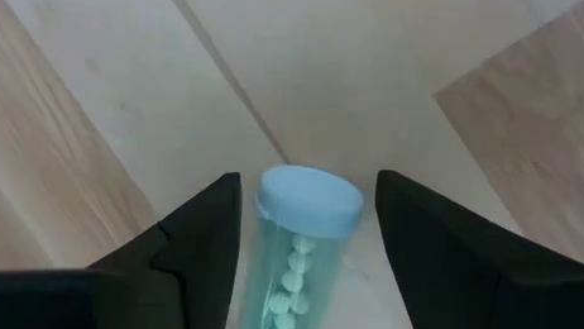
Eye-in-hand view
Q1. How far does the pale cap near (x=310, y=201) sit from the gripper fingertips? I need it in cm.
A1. 0.8 cm

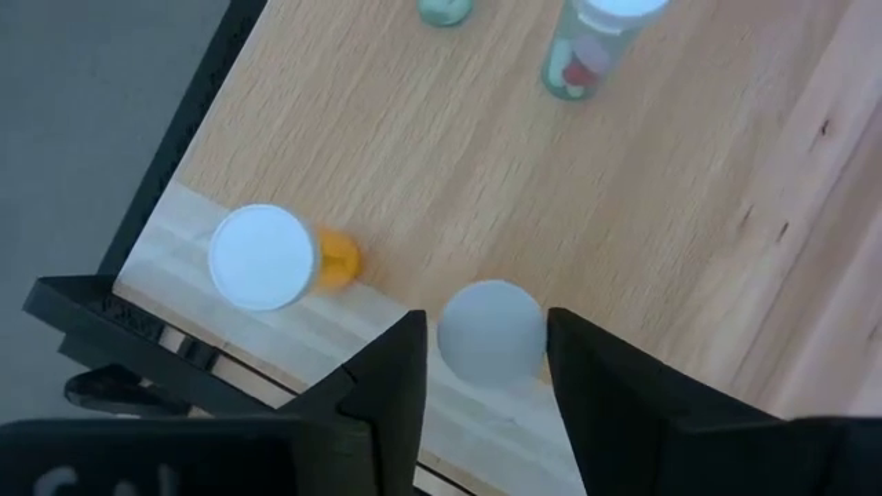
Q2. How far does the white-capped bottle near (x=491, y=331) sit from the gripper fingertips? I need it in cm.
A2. 0.9 cm

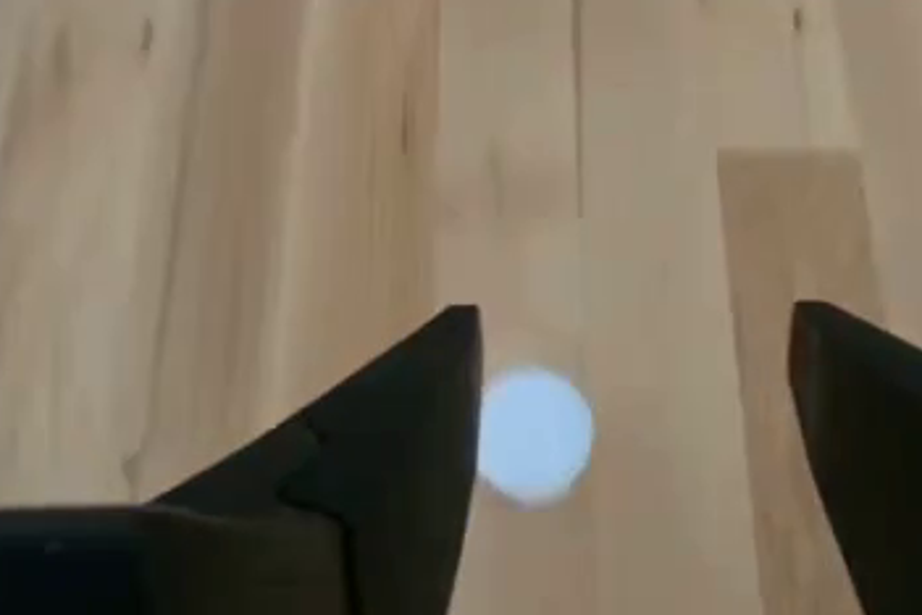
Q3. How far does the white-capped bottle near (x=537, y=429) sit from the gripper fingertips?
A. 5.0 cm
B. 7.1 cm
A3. B.

